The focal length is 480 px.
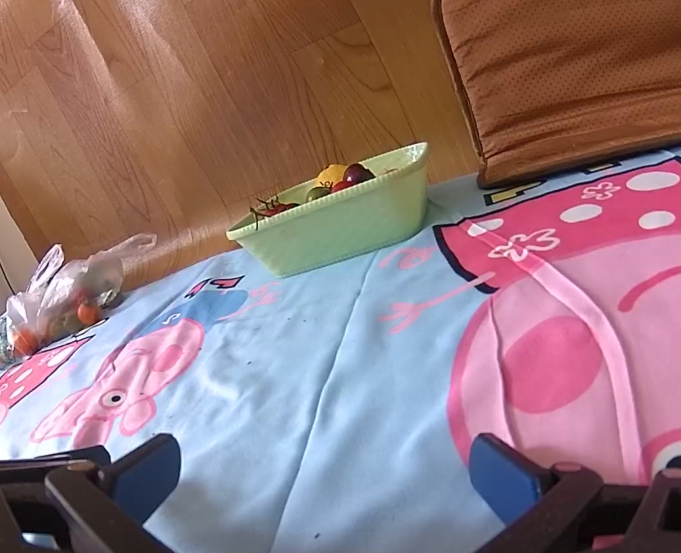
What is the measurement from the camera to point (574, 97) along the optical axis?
1.517 feet

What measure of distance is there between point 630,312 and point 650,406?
2.12 inches

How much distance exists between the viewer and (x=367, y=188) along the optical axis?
1.127 ft

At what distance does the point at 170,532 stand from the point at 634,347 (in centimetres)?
19.8

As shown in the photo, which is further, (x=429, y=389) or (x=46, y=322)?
(x=46, y=322)

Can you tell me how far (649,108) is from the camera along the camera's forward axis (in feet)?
1.40

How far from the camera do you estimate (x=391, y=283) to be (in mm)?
302

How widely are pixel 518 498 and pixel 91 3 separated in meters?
0.71

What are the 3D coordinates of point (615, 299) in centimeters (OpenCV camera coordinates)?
(12.0, 0.7, 19.1)

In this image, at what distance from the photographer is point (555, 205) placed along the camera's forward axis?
31.2 cm

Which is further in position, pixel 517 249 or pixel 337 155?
pixel 337 155

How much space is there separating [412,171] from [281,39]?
0.28 meters

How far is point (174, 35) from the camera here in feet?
1.73

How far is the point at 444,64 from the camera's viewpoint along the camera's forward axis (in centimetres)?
50.3

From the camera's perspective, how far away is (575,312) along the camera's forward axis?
193mm

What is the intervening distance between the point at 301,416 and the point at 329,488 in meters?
0.05

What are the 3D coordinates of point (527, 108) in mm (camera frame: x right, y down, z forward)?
(200, -184, 482)

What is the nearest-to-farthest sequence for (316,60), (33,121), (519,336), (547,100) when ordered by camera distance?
(519,336) < (547,100) < (316,60) < (33,121)

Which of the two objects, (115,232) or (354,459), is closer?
(354,459)

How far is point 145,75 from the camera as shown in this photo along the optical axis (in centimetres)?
56.5

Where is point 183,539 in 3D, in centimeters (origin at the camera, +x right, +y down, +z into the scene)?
(-6.1, 10.2, 16.6)

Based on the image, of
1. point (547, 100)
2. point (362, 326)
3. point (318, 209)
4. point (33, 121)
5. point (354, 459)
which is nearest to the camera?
point (354, 459)

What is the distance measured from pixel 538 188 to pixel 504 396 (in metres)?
0.25
